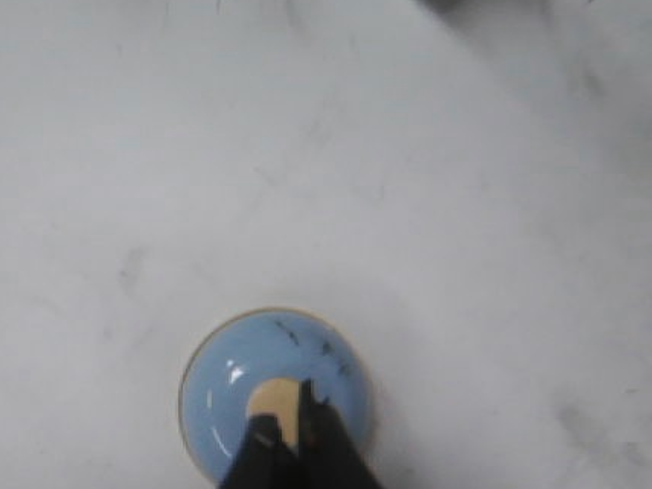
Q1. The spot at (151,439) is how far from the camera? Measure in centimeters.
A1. About 24.1 cm

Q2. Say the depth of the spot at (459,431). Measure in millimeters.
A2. About 254 mm

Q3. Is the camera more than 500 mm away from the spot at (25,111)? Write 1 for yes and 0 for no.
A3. 0

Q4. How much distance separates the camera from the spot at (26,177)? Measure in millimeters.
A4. About 246 mm

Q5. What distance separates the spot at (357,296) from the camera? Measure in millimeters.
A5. About 255 mm

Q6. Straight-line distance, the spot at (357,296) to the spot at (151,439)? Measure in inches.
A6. About 3.3 in

